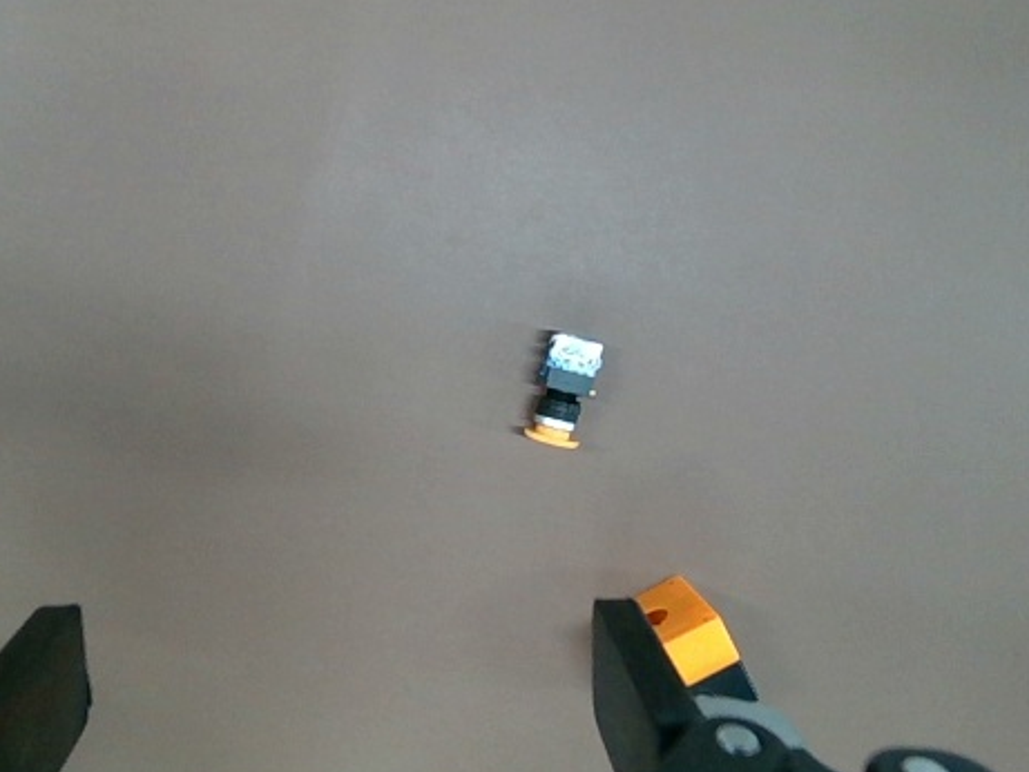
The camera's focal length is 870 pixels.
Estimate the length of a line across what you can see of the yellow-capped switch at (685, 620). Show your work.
Real size: about 7.5 cm
Edge pixels: (662, 582), (716, 672)
Apparent size = sqrt((716 - 662)^2 + (672 - 582)^2) = 105 px
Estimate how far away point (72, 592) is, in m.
0.62
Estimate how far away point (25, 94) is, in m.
0.59
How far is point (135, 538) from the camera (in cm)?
61.8
